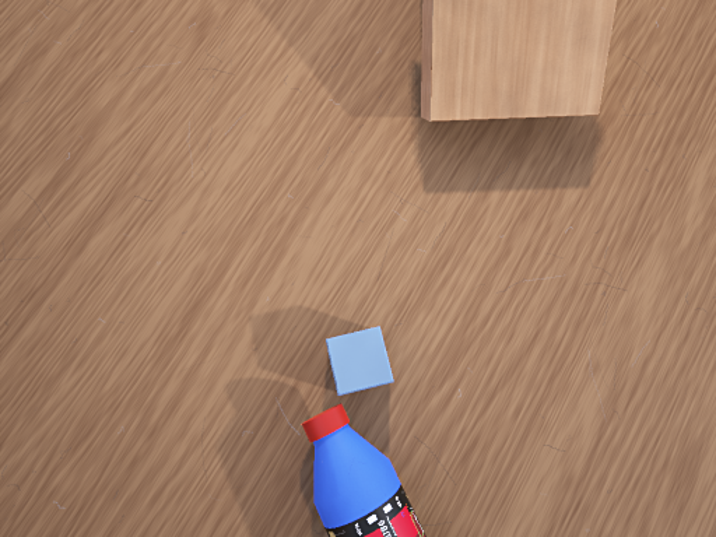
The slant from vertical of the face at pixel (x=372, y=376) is 89 degrees.
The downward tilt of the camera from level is 77 degrees.
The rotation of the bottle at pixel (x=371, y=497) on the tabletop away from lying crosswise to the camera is 64 degrees.
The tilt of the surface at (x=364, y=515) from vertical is 88 degrees.
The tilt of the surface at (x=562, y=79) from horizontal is 35 degrees.
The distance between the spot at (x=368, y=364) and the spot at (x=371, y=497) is 80 millimetres.
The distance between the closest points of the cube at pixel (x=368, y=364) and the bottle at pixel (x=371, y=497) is 6 millimetres.
